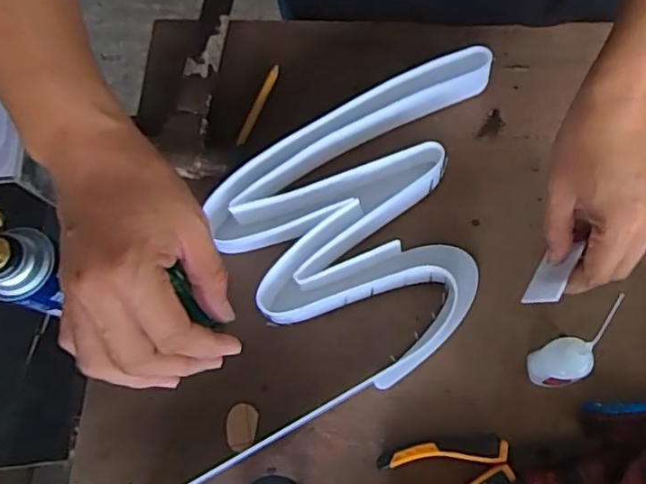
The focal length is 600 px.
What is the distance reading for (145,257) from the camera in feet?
1.10

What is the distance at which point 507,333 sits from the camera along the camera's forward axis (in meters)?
0.46

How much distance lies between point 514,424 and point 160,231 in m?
0.29

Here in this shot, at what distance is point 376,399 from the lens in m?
0.47

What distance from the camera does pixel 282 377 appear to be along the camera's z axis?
489 mm

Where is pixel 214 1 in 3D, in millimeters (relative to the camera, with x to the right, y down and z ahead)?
(-98, -227, 578)

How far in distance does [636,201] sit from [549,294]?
0.09m

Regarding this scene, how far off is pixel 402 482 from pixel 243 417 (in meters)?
0.13

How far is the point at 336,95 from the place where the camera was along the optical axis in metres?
0.56

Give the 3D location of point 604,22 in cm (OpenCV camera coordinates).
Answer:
(25.9, -20.2, 51.5)

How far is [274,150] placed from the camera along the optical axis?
0.51 metres

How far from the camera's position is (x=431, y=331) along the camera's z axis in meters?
0.46

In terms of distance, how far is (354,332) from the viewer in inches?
19.31

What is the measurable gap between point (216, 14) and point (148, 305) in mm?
336

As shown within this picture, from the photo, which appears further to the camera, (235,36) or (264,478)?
(235,36)

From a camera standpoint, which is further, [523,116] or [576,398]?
[523,116]

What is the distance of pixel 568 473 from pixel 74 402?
20.92 inches

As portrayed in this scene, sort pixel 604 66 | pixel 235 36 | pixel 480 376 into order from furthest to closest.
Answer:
1. pixel 235 36
2. pixel 480 376
3. pixel 604 66

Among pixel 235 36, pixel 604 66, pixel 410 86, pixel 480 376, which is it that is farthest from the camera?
pixel 235 36

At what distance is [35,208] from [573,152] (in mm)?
657

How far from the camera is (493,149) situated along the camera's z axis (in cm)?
51.4

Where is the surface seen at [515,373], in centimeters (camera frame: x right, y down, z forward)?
(15.3, 10.4, 45.5)

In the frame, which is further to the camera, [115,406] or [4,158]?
[4,158]
